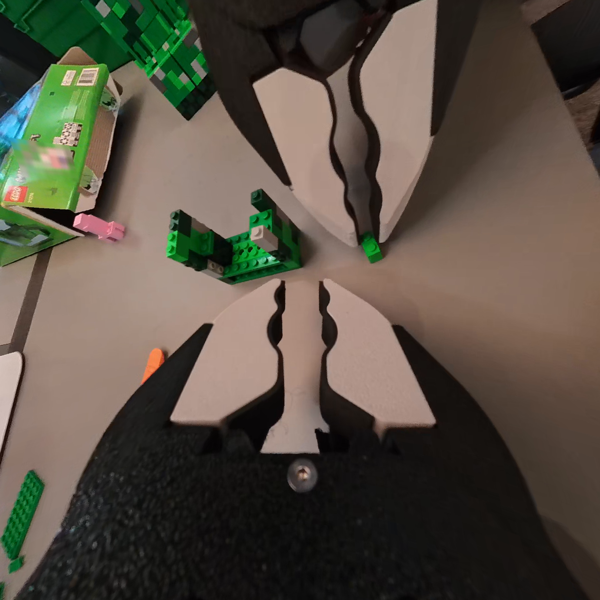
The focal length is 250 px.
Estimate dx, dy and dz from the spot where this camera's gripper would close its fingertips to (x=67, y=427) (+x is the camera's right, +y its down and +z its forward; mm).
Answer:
(-233, 136, 107)

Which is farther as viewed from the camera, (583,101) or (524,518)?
(583,101)

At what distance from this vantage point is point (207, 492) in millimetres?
47

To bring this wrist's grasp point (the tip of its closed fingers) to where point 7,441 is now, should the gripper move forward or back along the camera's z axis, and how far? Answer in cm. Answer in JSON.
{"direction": "forward", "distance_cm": 14.9}

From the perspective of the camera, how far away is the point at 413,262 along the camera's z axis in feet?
0.483

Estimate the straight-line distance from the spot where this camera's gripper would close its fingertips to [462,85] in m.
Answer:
0.165

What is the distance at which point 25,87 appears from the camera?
7.499 feet

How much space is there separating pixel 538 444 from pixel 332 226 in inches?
5.31

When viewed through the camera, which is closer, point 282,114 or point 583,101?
point 282,114

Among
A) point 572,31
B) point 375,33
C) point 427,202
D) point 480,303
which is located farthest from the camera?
point 572,31

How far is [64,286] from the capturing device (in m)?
0.329

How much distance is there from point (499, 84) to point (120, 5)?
32.9 cm

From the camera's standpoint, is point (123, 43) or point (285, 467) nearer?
point (285, 467)

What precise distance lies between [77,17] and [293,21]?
0.545 metres

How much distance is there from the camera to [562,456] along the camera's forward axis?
10.2 cm

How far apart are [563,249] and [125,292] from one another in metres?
0.343

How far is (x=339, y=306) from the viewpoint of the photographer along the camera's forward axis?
10.4cm

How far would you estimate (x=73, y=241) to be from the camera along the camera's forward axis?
352mm

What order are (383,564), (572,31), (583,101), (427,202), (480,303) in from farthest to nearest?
(583,101)
(572,31)
(427,202)
(480,303)
(383,564)

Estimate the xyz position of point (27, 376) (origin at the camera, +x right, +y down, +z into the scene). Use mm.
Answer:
(-338, 95, 312)

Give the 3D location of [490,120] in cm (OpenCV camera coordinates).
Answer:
(11.2, -10.5, 14.8)

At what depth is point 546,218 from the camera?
0.408ft

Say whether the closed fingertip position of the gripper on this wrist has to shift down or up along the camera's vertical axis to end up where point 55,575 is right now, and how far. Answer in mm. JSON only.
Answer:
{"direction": "down", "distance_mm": 53}

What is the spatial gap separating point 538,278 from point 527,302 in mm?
13

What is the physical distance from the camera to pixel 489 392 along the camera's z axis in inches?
4.63

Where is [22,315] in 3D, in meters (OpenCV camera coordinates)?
(-0.399, 0.023, 0.363)

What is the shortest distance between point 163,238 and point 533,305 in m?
0.297
